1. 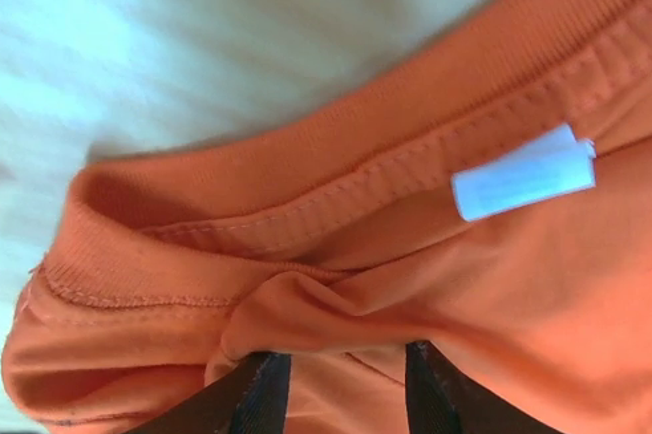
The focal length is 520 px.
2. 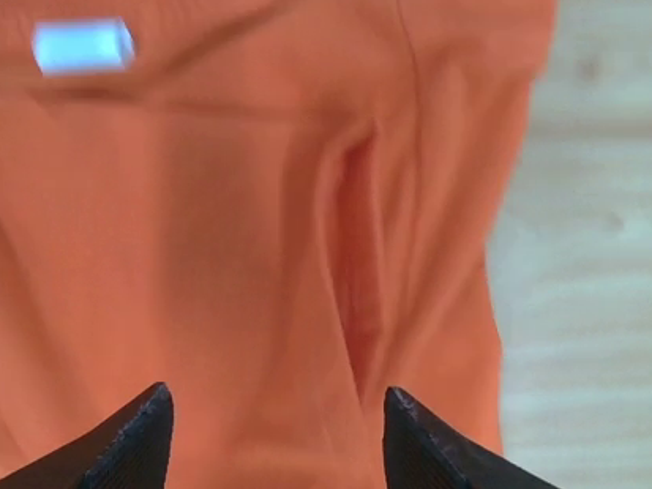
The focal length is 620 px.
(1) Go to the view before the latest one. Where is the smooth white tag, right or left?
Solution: right
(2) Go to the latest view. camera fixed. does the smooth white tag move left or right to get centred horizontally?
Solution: right
